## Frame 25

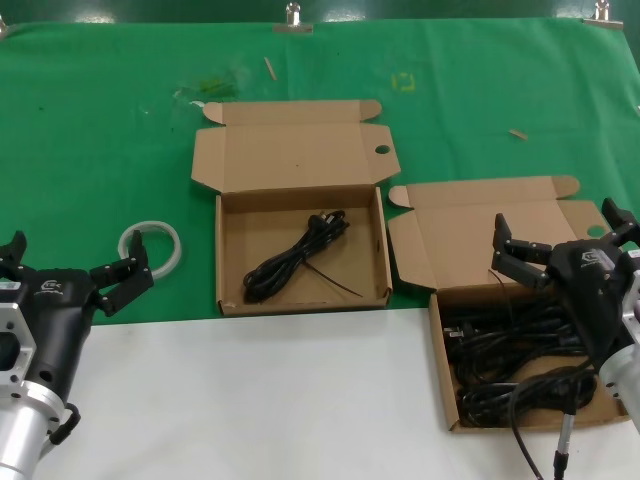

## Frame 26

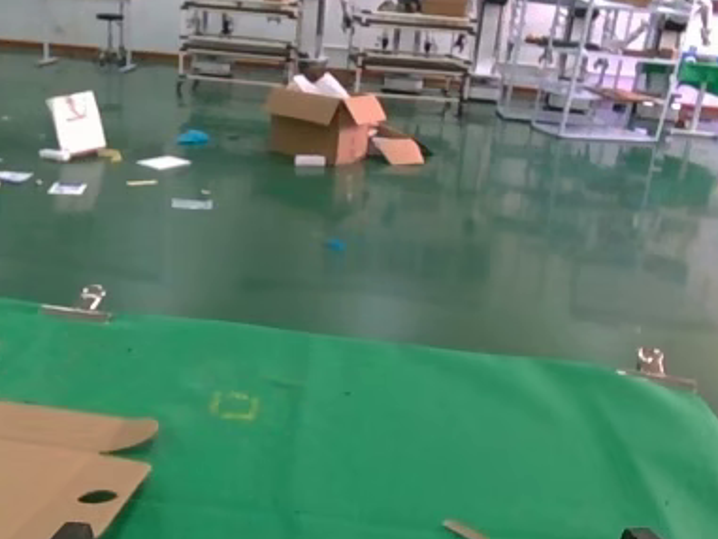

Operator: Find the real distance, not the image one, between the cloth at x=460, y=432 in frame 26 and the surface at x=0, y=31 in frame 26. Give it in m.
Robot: 6.29
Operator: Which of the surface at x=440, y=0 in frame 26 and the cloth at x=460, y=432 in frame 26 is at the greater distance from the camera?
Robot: surface at x=440, y=0 in frame 26
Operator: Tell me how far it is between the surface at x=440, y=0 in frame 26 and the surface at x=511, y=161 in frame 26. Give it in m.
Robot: 1.63
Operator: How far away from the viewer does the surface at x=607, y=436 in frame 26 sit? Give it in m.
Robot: 0.65
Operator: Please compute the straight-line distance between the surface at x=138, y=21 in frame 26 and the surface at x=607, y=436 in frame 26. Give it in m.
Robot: 5.89
